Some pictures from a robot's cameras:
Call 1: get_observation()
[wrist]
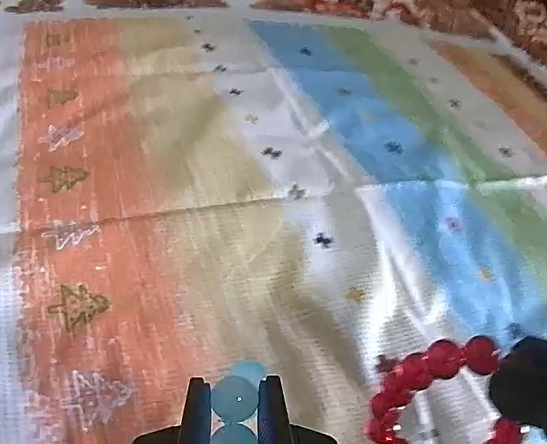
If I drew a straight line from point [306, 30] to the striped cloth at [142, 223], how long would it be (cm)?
50
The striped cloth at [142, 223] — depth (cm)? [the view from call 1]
37
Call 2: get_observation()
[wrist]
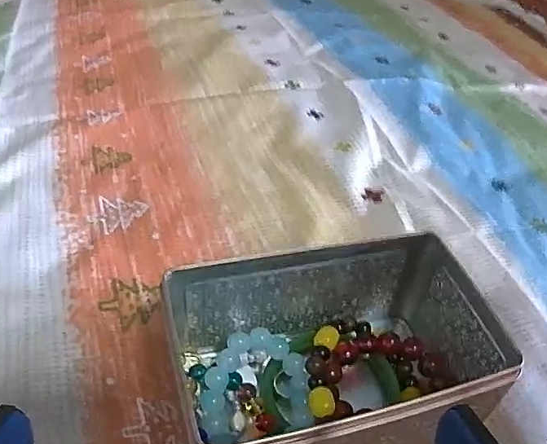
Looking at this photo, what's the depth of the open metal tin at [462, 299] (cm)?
23
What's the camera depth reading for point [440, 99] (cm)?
53
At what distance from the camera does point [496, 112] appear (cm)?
53
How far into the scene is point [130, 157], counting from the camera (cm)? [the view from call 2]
39
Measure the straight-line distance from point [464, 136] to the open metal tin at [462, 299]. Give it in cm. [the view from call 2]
30
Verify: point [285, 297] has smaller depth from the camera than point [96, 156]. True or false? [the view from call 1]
True
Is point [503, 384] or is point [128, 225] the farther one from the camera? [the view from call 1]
point [128, 225]
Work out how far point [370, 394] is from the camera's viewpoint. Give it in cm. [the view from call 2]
25
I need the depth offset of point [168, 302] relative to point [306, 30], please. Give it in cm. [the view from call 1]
-41
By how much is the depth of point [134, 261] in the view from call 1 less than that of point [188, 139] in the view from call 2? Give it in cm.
7
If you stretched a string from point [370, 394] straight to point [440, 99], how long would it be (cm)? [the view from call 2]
38
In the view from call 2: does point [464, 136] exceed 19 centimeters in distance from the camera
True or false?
True
